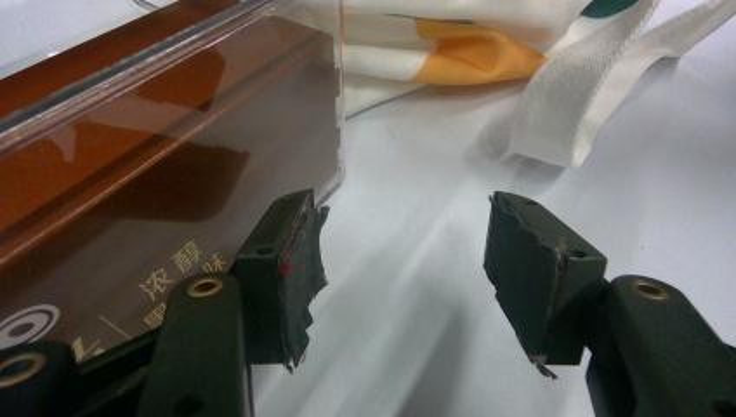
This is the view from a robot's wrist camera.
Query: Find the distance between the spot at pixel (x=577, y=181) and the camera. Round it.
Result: Approximately 0.16 m
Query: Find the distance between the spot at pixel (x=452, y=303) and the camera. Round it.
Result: Approximately 0.12 m
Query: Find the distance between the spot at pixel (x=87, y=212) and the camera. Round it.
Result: Approximately 0.07 m
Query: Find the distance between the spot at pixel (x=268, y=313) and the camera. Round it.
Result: Approximately 0.06 m
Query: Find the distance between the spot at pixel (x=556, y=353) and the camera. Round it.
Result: Approximately 0.08 m
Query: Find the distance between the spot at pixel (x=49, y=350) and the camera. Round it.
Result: Approximately 0.05 m
